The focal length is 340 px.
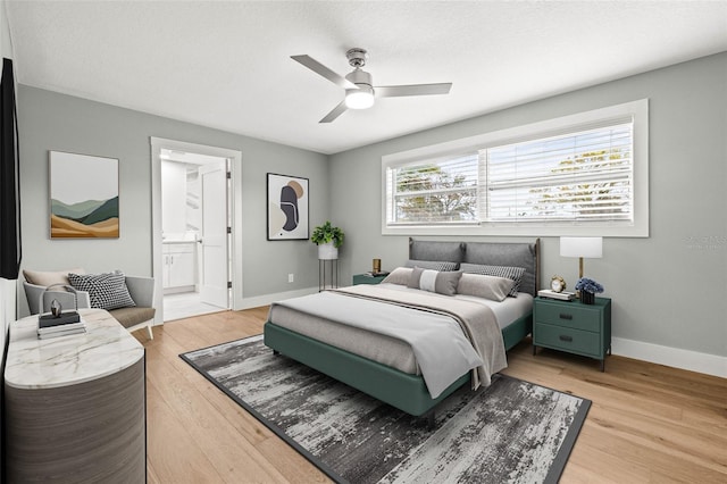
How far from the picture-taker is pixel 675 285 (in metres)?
2.92

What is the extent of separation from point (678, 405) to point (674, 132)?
2.19 meters

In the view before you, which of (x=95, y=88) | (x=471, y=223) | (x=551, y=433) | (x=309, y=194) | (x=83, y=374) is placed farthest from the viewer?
(x=309, y=194)

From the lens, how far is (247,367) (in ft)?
9.73

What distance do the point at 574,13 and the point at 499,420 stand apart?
266 cm

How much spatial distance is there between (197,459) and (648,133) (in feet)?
13.7

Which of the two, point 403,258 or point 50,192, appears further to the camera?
point 403,258

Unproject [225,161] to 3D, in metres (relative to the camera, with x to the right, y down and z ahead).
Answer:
(-2.06, -1.20, 5.10)

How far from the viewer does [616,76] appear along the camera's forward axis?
10.2 feet

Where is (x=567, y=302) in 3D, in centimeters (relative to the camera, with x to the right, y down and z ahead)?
(183, 55, 306)

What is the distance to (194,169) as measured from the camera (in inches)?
265

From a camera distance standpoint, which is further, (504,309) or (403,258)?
(403,258)

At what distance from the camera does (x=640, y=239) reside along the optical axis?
10.1 ft

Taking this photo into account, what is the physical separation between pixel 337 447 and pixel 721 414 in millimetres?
2488

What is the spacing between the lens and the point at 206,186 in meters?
5.56

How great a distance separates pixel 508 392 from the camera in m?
2.53

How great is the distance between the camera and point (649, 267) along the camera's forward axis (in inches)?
120

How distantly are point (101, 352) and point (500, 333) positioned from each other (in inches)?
103

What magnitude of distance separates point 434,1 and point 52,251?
13.6ft

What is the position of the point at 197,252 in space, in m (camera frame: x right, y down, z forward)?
(-3.28, 0.21, 6.71)

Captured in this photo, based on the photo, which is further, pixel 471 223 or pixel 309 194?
pixel 309 194

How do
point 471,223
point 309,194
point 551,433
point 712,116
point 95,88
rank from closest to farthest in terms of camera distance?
point 551,433 < point 712,116 < point 95,88 < point 471,223 < point 309,194

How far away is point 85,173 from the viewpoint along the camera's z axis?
11.8 feet
